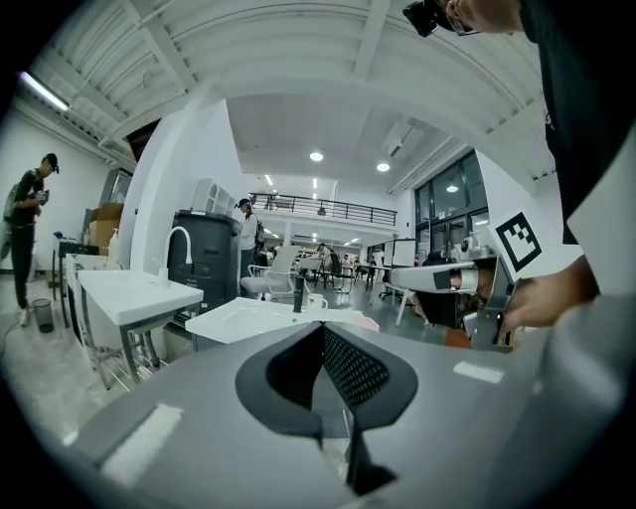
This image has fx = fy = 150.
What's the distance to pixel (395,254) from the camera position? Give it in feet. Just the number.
7.1

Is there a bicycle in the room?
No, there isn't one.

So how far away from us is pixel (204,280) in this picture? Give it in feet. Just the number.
3.3

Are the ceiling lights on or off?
They are on.

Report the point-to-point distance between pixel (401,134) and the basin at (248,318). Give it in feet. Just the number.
19.6

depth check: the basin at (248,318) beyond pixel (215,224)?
no

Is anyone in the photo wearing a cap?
Yes, the person standing on the far left is wearing a dark cap.

